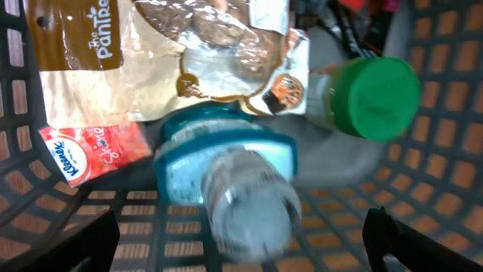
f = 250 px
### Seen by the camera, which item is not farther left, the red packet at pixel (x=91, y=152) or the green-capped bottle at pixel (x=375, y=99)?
The green-capped bottle.

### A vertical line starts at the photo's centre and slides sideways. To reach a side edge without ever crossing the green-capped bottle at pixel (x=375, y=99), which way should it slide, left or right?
Left.

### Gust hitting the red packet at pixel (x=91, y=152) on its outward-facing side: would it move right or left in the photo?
Right.

